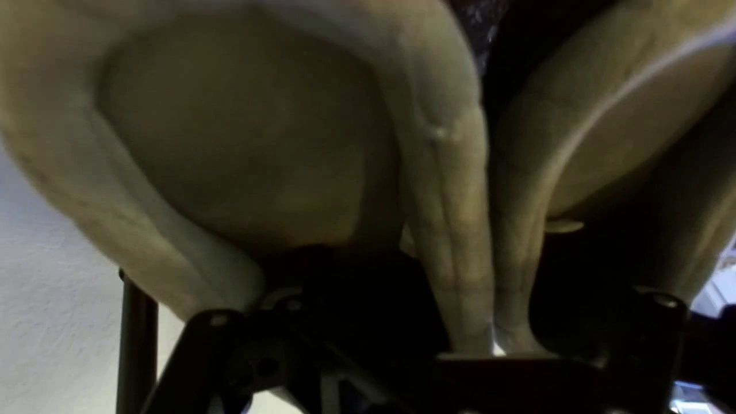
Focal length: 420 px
- the slippers at (460, 230) depth estimate (inches): 4.3
- direct distance the surface at (183, 265)–the slippers at (460, 230) (inches): 3.0
- dist the surface at (181, 278) to the surface at (159, 254) (inches): 0.4
